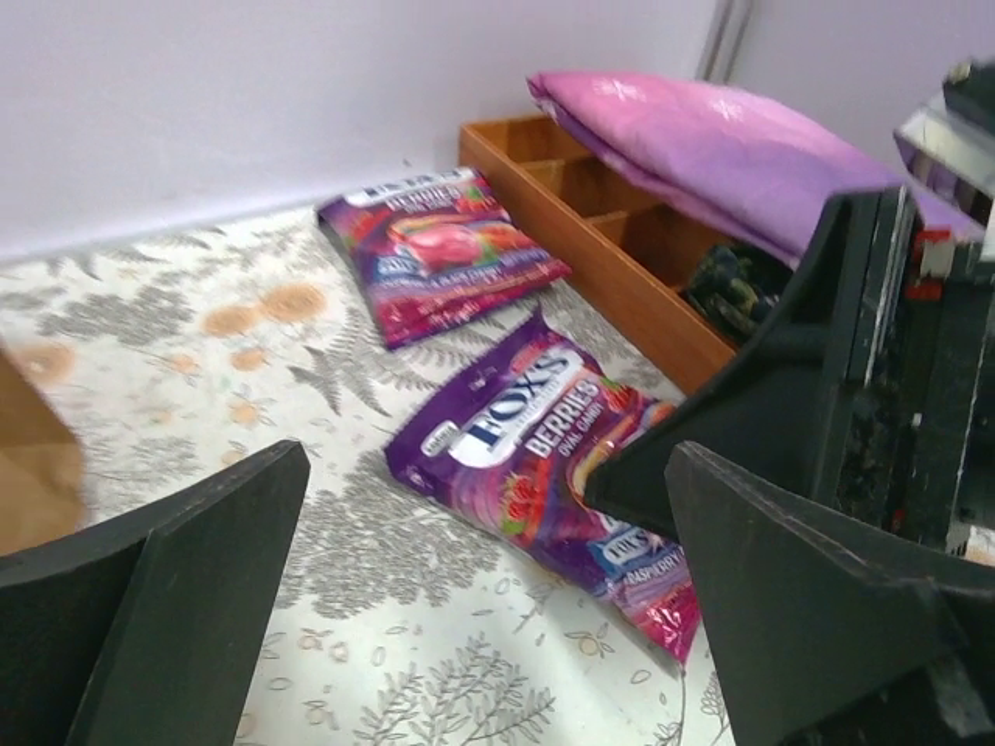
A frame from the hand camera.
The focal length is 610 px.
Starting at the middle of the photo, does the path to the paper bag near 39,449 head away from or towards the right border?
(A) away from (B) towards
A
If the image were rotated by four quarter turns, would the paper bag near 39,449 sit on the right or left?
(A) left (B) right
A
